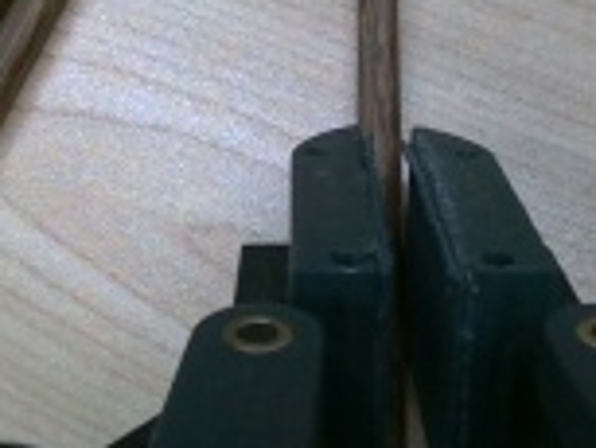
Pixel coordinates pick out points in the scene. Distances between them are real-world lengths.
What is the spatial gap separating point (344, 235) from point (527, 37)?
57mm

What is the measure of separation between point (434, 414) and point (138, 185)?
0.180ft

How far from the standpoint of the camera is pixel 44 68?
123mm

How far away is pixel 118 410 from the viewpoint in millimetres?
112

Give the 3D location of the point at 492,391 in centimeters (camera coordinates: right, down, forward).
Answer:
(1.7, 1.5, 7.7)

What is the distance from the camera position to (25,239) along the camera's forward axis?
0.385 ft

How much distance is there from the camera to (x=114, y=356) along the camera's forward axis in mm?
113

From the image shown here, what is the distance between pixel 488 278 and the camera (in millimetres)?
73

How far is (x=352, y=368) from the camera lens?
0.078m

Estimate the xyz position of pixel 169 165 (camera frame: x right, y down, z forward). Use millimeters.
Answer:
(-18, -8, 118)

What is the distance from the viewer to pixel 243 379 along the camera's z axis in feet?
0.216

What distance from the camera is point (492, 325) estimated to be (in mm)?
75

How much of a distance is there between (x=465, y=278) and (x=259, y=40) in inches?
2.36

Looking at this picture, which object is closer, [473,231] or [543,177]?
[473,231]

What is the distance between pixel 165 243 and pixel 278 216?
0.052 ft

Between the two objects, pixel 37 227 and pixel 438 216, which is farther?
pixel 37 227

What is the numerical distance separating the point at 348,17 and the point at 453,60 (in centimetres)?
1.7

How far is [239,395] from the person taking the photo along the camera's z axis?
0.064m

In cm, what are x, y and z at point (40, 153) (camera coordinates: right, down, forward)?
(-3.6, -1.0, 12.0)
